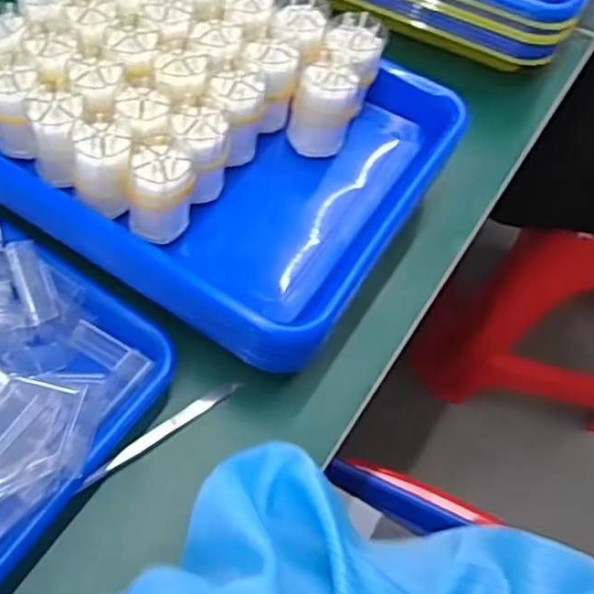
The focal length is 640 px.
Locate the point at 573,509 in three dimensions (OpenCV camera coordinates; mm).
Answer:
(457, 382, 1260)

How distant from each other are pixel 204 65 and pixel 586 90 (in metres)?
0.78

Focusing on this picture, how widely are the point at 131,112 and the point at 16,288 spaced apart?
0.14 metres

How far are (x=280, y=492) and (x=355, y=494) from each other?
0.37 metres

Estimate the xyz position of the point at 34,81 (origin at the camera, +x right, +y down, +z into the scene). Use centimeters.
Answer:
(-17.6, -14.2, 40.0)

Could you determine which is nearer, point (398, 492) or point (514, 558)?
point (514, 558)

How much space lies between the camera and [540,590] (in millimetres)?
273

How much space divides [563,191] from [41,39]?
34.62 inches

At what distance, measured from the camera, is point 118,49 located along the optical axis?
16.72 inches

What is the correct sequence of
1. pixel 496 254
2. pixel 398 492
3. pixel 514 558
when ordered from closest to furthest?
1. pixel 514 558
2. pixel 398 492
3. pixel 496 254

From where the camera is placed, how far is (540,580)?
27.8cm

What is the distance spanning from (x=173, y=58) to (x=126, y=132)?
2.84 inches

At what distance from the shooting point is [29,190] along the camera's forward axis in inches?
16.23

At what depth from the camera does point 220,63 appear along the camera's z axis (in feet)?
1.44

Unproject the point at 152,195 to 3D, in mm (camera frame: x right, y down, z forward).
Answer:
(-91, -61, 379)

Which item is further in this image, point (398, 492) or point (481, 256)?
point (481, 256)

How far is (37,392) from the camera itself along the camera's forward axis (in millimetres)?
356

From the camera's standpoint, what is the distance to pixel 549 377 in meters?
1.57

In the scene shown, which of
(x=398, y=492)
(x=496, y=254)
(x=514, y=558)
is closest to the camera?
(x=514, y=558)

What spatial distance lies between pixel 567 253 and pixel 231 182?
0.79 m

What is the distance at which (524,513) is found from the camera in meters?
1.26

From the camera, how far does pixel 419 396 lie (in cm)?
129.7
